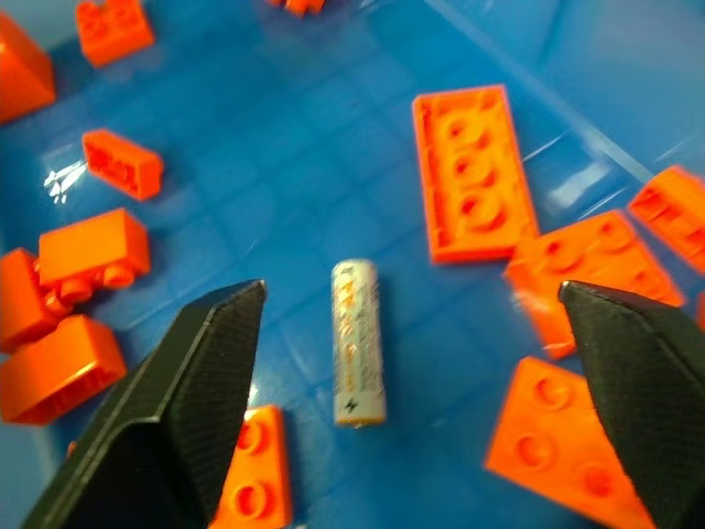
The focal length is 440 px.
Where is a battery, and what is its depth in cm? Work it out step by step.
Location: (357, 343)
Edges: (357, 259), (361, 425)
Apparent span = √((361 - 357)² + (425 - 259)²) = 166 px
True span ≈ 5.0 cm
Distance from the camera = focal length × true span / apparent span = 440 × 5.0 / 166 = 13.3 cm
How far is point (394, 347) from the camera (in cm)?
13.2
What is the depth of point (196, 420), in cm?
6.5
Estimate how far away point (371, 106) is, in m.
0.173
